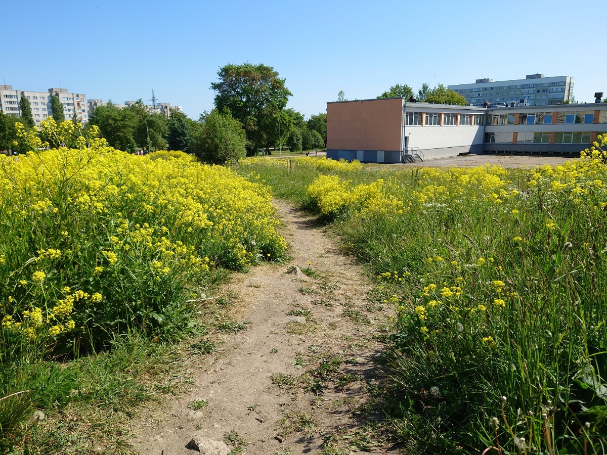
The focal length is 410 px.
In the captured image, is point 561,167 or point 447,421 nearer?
point 447,421

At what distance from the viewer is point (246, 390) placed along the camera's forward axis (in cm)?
346

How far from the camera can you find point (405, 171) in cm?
1603

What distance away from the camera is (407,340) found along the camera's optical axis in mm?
3598

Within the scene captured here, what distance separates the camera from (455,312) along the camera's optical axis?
288 cm

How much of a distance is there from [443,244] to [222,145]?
21624 mm

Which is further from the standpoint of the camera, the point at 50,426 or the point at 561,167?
the point at 561,167

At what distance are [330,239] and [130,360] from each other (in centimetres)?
610

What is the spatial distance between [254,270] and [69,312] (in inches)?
136

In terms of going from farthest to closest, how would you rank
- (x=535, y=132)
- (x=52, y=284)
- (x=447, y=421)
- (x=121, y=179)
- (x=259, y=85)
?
(x=259, y=85), (x=535, y=132), (x=121, y=179), (x=52, y=284), (x=447, y=421)

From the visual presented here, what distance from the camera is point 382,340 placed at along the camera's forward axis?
4.16m

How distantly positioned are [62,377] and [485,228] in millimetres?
5273

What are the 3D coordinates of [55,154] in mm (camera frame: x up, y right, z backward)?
(999, -3393, -5586)

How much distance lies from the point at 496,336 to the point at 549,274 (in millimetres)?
889

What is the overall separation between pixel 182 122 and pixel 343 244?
51950 mm

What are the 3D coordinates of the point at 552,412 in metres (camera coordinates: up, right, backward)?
(-0.97, 1.30, -2.13)

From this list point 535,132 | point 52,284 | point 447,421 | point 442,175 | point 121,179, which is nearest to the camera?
point 447,421

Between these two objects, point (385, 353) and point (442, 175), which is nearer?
point (385, 353)

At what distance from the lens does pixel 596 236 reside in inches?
136

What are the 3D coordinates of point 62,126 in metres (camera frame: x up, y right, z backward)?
(1.25, -2.98, -5.05)

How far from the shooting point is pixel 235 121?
2775cm

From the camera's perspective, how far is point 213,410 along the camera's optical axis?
3.19 meters

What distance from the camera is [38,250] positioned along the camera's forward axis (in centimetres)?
362
